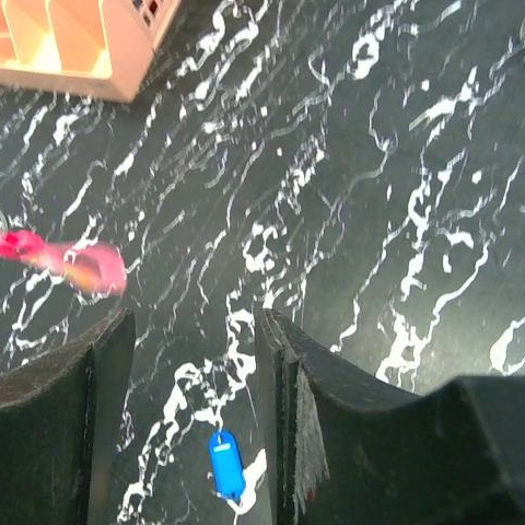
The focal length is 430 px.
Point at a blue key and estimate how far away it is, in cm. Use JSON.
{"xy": [228, 465], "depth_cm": 31.6}
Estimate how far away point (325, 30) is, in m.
0.398
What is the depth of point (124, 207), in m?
0.439
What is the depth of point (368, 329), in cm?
30.7
